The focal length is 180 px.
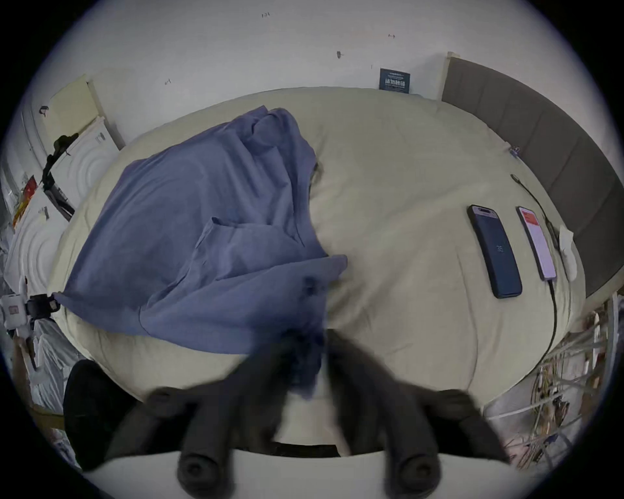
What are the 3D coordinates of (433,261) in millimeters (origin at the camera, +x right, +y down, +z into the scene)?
(138, 13, 181)

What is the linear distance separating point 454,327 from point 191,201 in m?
0.381

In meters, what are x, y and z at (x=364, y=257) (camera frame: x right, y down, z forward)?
(0.055, 0.008, 0.188)

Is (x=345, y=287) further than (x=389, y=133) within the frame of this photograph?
No

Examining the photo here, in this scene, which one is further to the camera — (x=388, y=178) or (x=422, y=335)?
(x=388, y=178)

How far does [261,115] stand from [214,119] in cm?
37.8

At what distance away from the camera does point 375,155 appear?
0.910 feet

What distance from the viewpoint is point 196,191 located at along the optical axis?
24.7cm

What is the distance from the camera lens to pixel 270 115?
27.7cm

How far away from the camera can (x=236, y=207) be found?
0.224 metres

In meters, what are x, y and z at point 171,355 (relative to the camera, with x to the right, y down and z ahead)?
(-0.154, 0.116, 0.142)

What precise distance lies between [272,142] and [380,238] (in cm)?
23.7

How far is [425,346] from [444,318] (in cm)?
3.8

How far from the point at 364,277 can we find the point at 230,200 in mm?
196

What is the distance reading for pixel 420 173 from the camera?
0.831 feet

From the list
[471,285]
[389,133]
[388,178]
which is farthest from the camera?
[389,133]

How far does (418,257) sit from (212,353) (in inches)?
9.26

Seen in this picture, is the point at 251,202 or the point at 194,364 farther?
the point at 251,202

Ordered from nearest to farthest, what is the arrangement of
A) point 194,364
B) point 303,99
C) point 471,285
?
point 194,364, point 471,285, point 303,99

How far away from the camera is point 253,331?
145mm

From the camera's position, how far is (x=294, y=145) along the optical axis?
0.258 metres

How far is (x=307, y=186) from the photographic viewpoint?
0.237 m

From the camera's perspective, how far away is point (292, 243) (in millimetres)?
180
